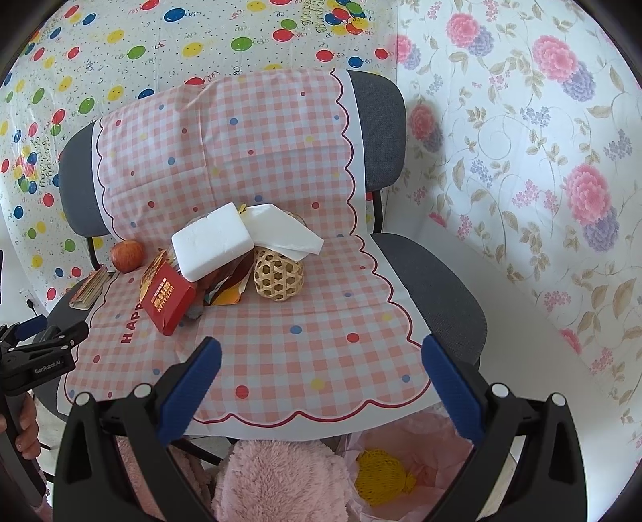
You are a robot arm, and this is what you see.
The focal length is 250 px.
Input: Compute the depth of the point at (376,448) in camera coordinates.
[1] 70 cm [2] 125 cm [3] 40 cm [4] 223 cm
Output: 3
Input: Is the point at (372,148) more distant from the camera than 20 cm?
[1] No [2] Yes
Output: 2
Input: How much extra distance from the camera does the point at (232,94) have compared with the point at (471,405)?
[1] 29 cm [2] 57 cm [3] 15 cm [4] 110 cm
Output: 1
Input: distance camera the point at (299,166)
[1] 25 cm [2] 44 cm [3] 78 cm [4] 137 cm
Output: 2
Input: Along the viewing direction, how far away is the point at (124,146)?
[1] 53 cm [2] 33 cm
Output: 2
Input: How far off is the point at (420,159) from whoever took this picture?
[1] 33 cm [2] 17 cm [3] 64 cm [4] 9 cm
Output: 3
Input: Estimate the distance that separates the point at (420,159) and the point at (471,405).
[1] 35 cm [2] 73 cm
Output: 2
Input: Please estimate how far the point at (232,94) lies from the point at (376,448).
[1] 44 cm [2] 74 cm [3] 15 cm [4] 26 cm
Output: 2
